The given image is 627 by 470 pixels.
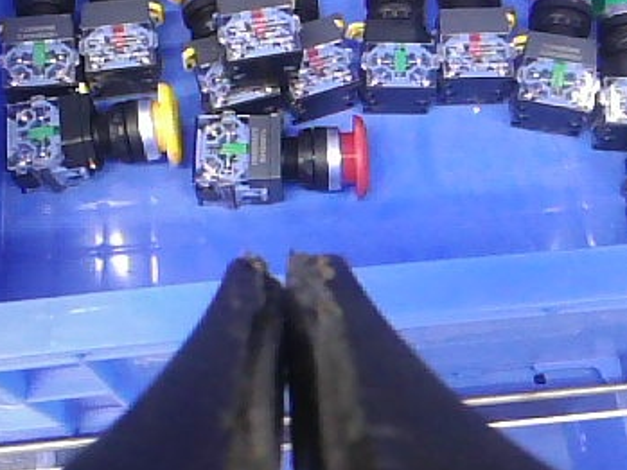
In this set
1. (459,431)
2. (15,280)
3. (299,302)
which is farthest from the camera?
(15,280)

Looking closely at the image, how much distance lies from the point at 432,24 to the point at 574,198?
0.107 m

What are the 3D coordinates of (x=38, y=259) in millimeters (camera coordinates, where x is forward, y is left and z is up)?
(389, 121, -11)

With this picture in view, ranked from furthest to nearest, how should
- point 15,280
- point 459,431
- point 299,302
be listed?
1. point 15,280
2. point 299,302
3. point 459,431

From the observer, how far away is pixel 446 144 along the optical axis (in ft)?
1.367

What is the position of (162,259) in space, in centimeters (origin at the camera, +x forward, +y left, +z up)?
(39.2, 6.7, -1.1)

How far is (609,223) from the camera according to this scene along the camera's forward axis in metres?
0.402

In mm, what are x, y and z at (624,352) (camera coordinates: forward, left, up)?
(347, -117, -43)

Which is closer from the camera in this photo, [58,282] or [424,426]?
[424,426]

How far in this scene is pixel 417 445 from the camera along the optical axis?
0.246 ft

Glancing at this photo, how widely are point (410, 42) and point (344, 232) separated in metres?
0.094

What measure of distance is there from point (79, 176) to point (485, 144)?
188 millimetres

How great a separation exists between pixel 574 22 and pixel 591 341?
0.538ft

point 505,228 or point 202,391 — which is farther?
point 505,228

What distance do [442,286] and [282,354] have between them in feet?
0.373

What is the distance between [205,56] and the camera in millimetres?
396

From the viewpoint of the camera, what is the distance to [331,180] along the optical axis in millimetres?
385

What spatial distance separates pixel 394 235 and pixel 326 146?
52 mm

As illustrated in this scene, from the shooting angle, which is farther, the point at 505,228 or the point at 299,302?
the point at 505,228

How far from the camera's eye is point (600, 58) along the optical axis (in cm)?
40.9

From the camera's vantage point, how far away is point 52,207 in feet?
1.298

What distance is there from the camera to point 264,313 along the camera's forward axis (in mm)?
112

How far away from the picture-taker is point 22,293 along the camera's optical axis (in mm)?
385
